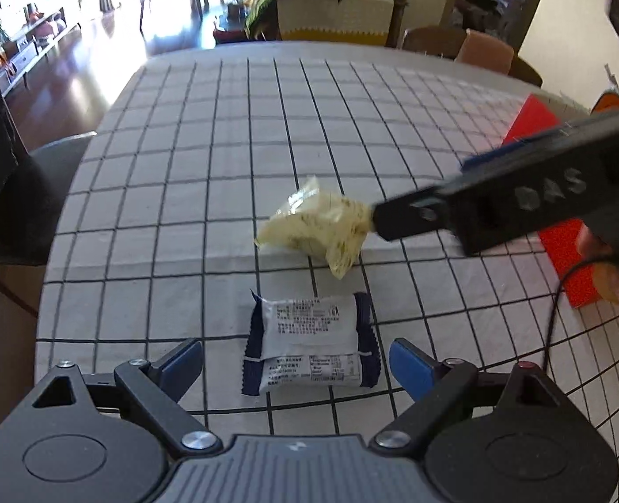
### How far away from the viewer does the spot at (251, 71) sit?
39.7 cm

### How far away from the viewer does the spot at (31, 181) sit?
62.3 cm

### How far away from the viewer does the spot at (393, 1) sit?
148.7 cm

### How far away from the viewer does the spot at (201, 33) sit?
234.8 cm

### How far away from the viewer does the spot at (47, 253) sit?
53.6 cm

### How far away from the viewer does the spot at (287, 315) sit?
19.8 cm

